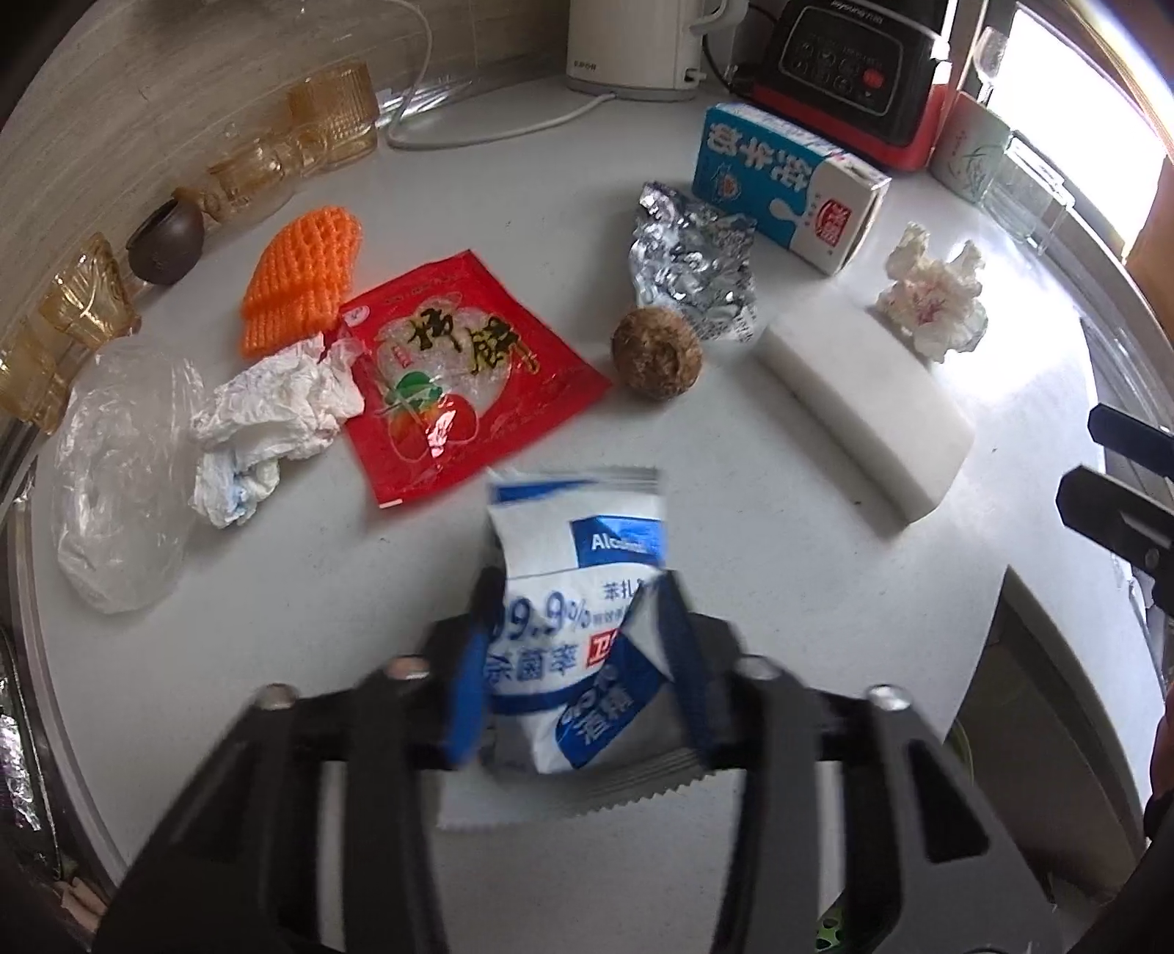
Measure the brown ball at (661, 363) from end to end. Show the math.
Actual span ≈ 3.5 cm
Edges: (634, 308), (678, 396)
Span in pixels = √((678 - 634)² + (396 - 308)²) = 98 px
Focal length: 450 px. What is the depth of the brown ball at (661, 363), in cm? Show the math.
Depth = focal length × actual span / span in pixels = 450 × 3.5 / 98 = 16.1 cm
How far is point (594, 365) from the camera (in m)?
0.175
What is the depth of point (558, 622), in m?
0.095
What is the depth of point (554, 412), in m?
0.163
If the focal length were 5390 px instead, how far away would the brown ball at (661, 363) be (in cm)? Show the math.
Depth = focal length × actual span / span in pixels = 5390 × 3.5 / 98 = 192.5 cm
